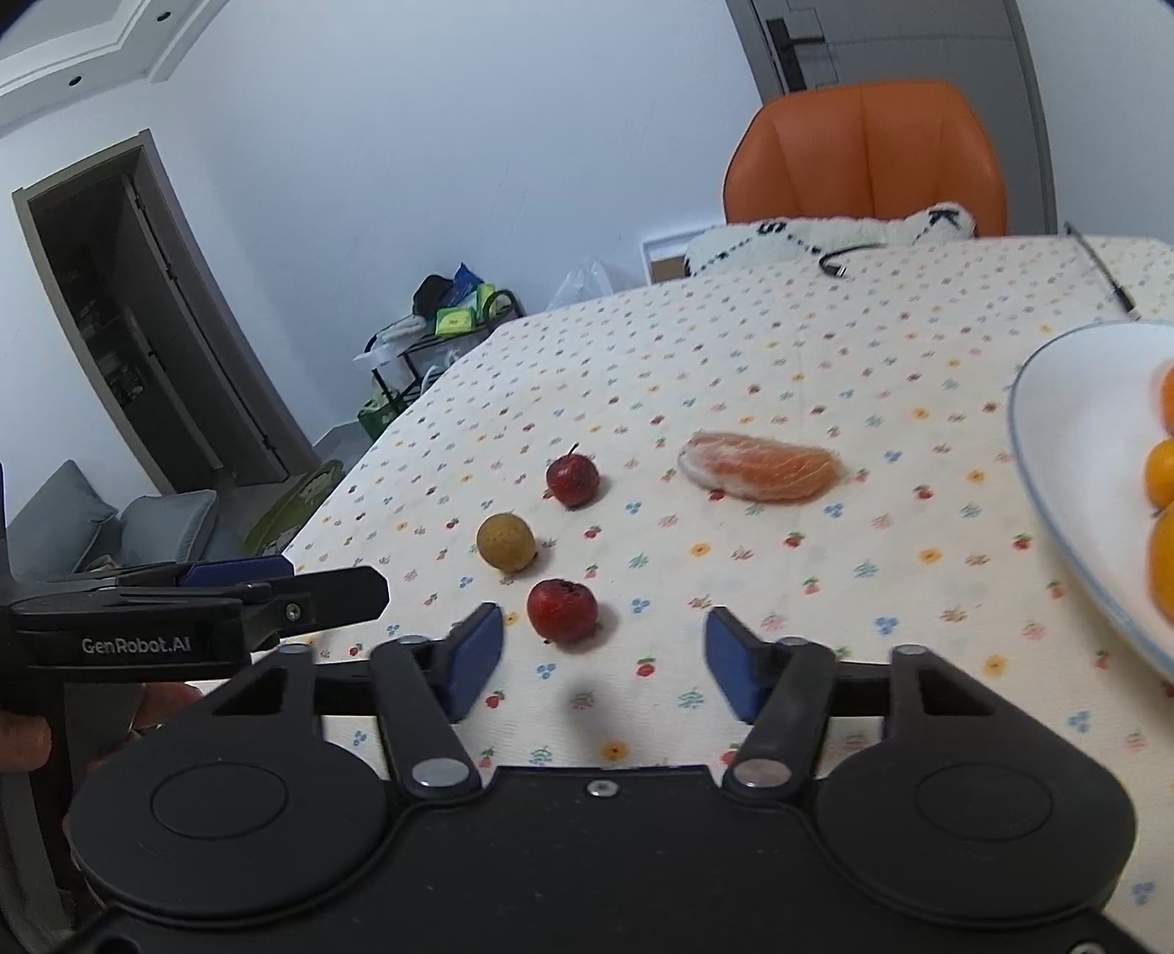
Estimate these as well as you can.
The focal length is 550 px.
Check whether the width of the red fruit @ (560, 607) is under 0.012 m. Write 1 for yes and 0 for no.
0
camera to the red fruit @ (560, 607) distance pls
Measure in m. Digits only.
0.184
